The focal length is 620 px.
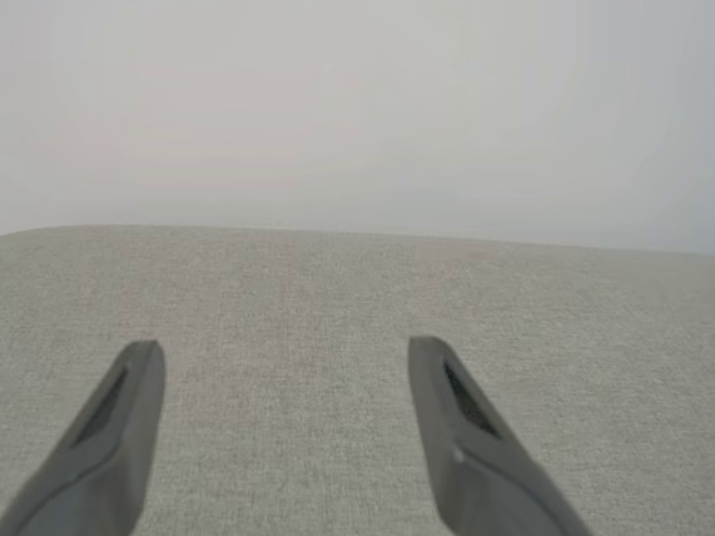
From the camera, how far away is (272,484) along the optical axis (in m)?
0.264

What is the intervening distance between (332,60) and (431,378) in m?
0.518

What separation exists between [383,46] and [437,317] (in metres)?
0.303

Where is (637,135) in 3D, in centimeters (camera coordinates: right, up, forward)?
(27.8, 13.3, 64.0)

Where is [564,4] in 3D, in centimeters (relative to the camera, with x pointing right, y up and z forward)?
(18.3, 23.7, 56.1)

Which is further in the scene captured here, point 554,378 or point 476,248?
point 476,248

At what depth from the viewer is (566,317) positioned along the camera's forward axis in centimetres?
38.4

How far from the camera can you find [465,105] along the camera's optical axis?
1.977 feet

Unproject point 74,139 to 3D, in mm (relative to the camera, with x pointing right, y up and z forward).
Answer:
(-282, 127, 579)

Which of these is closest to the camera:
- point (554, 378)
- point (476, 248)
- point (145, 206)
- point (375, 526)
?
point (375, 526)

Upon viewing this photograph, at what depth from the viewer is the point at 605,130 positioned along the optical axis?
63.4 cm

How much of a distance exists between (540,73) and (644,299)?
0.275 m

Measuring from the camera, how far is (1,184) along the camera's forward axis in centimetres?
59.7

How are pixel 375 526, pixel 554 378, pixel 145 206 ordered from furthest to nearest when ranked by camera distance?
1. pixel 145 206
2. pixel 554 378
3. pixel 375 526

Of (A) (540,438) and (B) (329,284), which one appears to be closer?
(A) (540,438)

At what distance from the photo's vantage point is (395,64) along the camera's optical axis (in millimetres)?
575

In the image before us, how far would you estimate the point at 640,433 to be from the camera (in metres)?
0.308

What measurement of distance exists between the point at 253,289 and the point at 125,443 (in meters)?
0.307

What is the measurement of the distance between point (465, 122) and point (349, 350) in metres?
0.348

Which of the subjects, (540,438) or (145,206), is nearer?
(540,438)

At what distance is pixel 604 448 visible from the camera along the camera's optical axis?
297 mm

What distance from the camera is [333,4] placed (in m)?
0.538

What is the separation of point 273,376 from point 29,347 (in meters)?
0.141
